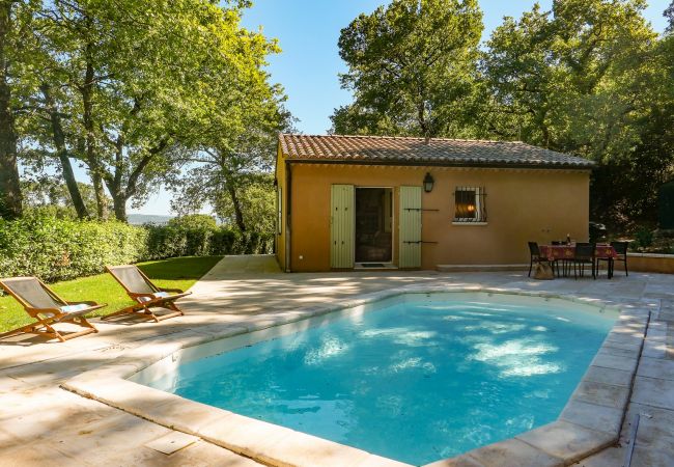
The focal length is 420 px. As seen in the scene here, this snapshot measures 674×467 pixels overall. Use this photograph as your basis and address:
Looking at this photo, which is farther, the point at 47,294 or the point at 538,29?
the point at 538,29

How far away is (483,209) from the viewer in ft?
42.4

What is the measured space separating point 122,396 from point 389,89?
2385cm

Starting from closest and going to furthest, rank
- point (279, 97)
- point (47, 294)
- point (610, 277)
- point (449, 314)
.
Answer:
point (47, 294) → point (449, 314) → point (610, 277) → point (279, 97)

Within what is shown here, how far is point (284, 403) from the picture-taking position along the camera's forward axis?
14.5ft

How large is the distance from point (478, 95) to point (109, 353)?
2160cm

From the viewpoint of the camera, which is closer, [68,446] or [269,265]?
[68,446]

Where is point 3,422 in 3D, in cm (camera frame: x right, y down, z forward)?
(-226, 128, 287)

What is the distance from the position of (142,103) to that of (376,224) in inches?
436

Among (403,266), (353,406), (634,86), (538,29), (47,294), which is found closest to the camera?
(353,406)

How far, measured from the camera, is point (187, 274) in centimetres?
1192

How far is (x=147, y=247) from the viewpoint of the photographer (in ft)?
57.5

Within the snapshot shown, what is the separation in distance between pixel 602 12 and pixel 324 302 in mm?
21563

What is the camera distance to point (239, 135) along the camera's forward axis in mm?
23719

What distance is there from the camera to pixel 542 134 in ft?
71.1

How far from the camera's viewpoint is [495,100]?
70.3 ft

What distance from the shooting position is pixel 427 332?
22.5 ft

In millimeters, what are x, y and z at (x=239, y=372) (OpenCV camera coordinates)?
(-1156, 1634, 5000)

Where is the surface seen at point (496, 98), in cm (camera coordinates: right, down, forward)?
(796, -677, 2119)

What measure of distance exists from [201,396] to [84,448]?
186 cm

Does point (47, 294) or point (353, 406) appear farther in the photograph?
point (47, 294)

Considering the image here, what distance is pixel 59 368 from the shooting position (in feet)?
13.0

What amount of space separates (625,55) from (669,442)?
19.8 metres
